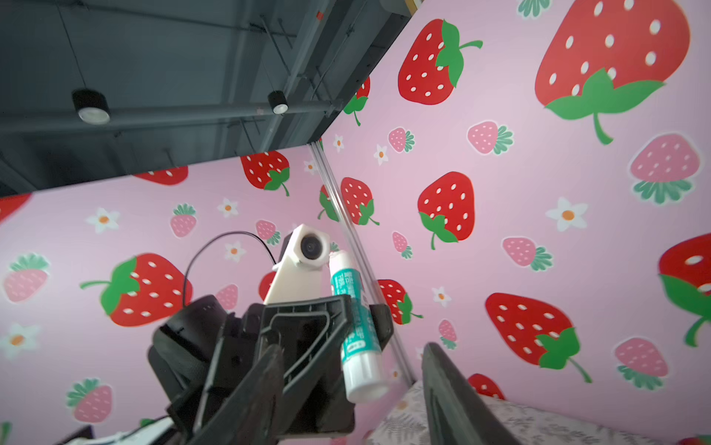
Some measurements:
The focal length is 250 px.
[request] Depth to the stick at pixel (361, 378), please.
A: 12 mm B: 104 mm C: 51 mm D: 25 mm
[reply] B: 104 mm
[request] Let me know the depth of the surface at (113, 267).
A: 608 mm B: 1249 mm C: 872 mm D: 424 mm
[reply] A: 608 mm
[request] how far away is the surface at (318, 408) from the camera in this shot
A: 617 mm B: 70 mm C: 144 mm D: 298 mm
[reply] C: 144 mm
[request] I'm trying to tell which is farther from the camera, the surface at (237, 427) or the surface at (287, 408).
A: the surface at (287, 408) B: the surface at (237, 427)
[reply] A: the surface at (287, 408)
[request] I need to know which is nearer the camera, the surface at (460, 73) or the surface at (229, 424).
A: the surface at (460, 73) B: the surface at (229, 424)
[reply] B: the surface at (229, 424)
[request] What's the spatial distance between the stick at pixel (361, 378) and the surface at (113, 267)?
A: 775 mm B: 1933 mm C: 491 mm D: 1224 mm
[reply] A: 775 mm
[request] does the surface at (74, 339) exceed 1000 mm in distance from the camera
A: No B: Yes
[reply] A: No
